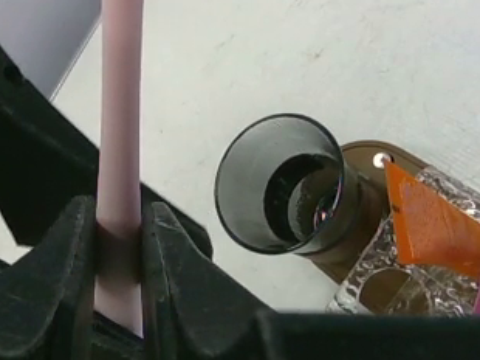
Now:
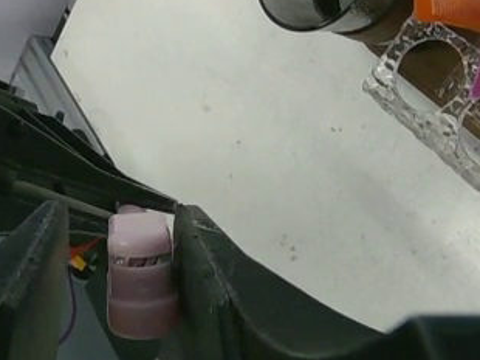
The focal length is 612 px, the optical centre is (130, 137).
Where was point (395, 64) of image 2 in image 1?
[357, 290]
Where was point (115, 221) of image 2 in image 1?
moved
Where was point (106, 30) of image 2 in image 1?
hidden
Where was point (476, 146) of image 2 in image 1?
out of view
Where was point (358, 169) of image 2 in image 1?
out of view
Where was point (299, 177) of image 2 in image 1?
out of view
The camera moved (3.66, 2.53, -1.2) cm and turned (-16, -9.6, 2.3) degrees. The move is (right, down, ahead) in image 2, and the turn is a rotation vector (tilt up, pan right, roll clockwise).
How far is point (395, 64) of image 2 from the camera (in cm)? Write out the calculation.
Same point in image 1: (357, 290)
Lens distortion: small
Without the rotation = (357, 290) rotated by (16, 9.6, -2.3) degrees = (477, 109)
Parallax in x = 477 − 395 = 82 px
Pixels from centre = 477 − 130 = 347 px
Depth = (focal length × move right − pixels from centre × move ahead) ÷ parallax = (612 × 3.66 − 347 × (-1.2)) ÷ 82 = (2239.92 − (-416.4)) ÷ 82 = 2656.32 ÷ 82 = 32.4 cm
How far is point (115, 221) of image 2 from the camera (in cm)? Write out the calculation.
Same point in image 1: it moved, so can't triangulate
Estimated depth ≈ 13.1 cm
